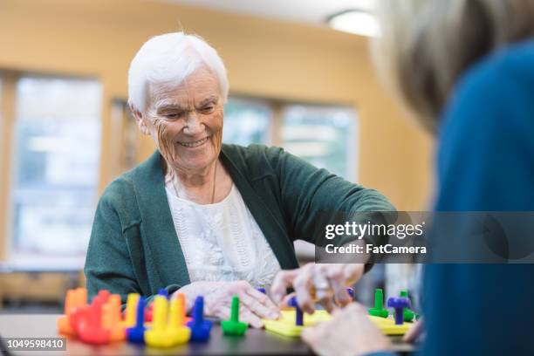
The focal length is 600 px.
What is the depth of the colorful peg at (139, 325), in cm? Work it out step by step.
Edges: (140, 296), (135, 343)
Physical size ~ 6.5 cm
Size in the image = sqrt((140 - 135)**2 + (343 - 296)**2) = 47 px
Depth = focal length * physical size / size in the image = 600 * 6.5 / 47 = 83.0 cm
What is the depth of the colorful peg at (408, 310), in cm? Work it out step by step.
Edges: (404, 289), (410, 322)
Physical size ~ 5.9 cm
Size in the image = sqrt((410 - 404)**2 + (322 - 289)**2) = 34 px
Depth = focal length * physical size / size in the image = 600 * 5.9 / 34 = 104.1 cm
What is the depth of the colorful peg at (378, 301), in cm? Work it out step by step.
Edges: (378, 288), (378, 316)
Physical size ~ 5.4 cm
Size in the image = 316 - 288 = 28 px
Depth = focal length * physical size / size in the image = 600 * 5.4 / 28 = 115.7 cm
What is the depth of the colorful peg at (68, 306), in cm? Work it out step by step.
Edges: (70, 289), (63, 334)
Physical size ~ 6.9 cm
Size in the image = sqrt((70 - 63)**2 + (334 - 289)**2) = 46 px
Depth = focal length * physical size / size in the image = 600 * 6.9 / 46 = 90.0 cm
